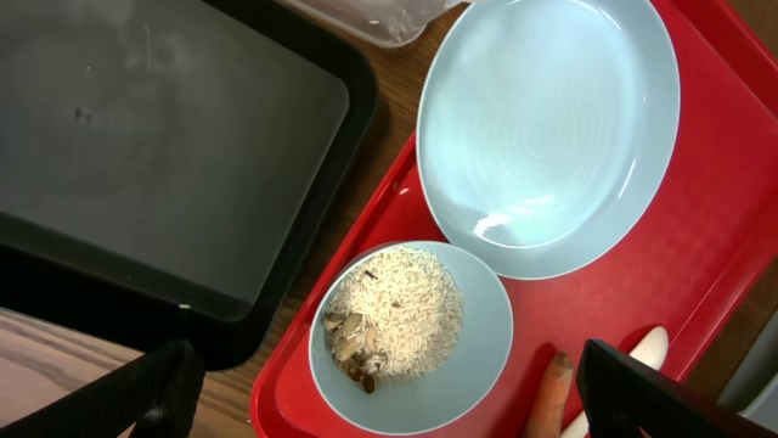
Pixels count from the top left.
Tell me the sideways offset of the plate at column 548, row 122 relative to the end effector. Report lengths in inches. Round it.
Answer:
4 inches right
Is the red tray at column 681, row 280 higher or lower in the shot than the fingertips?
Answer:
higher
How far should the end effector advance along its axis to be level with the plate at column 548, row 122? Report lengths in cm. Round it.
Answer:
19 centimetres
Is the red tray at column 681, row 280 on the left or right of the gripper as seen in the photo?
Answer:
right
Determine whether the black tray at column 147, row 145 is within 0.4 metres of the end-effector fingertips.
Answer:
yep
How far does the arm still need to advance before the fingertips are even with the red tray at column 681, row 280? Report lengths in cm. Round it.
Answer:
19 centimetres
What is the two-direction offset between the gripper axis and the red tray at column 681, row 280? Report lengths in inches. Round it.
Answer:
9 inches right / 4 inches down
